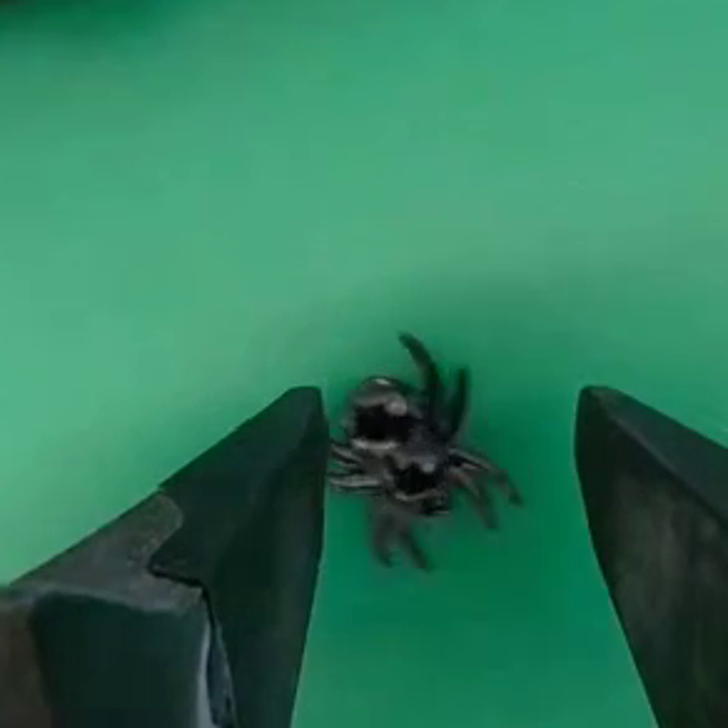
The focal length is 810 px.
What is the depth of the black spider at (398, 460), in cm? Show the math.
Actual size ~ 1.9 cm
Endpoints: (345, 493), (465, 421)
Size in the image = sqrt((465 - 345)**2 + (493 - 421)**2) = 140 px
Depth = focal length * actual size / size in the image = 810 * 1.9 / 140 = 11.0 cm
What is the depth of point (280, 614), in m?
0.079
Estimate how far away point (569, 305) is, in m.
0.111
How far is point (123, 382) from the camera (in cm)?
11.1
